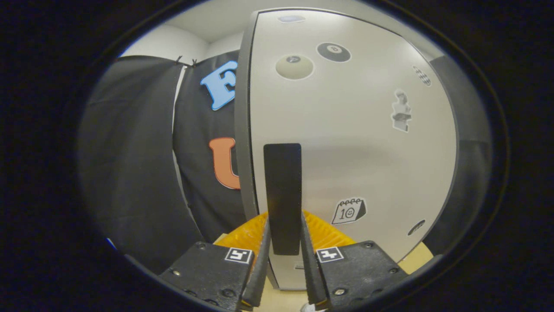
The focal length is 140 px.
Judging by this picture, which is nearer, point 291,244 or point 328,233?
point 328,233

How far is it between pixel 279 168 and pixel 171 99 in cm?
98.6

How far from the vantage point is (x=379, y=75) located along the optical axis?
0.120 metres

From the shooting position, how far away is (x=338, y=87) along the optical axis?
0.133m

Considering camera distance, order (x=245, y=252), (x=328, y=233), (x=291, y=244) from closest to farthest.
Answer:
(x=245, y=252) → (x=328, y=233) → (x=291, y=244)

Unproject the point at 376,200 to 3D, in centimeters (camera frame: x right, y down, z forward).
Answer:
(12.9, 6.1, 15.6)

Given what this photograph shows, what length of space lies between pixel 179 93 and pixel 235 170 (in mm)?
763

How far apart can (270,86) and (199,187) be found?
0.787 meters

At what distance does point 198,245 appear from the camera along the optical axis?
0.058 metres

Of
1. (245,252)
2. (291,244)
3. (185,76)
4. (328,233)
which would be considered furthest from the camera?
(185,76)

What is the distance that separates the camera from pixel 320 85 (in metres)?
0.136

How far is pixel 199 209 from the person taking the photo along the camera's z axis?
2.408 feet

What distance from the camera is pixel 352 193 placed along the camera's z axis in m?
0.152

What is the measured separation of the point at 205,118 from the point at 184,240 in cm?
90.9

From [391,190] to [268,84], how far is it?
212 millimetres

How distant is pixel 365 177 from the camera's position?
0.450 ft

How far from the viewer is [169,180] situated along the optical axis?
631 millimetres

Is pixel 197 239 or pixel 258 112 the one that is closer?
pixel 258 112

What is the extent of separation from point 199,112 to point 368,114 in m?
0.895

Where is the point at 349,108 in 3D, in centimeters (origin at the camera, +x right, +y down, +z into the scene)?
(7.5, -6.8, 13.5)

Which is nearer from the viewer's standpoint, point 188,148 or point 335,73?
point 335,73

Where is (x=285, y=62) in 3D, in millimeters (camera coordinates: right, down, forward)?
(4, -138, 132)

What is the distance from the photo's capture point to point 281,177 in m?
0.115
